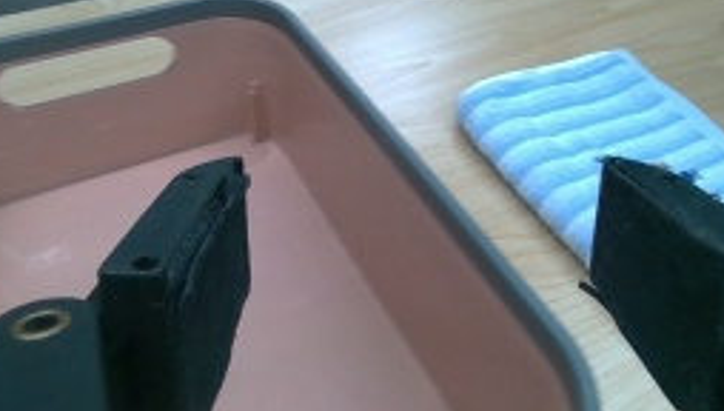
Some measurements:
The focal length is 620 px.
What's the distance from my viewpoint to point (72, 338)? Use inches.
2.5 inches

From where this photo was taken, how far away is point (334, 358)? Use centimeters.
26.8 centimeters

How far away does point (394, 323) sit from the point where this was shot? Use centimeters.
27.8 centimeters

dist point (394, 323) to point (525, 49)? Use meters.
0.257 meters

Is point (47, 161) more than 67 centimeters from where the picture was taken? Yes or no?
No

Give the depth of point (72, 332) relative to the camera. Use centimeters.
6.5 centimeters

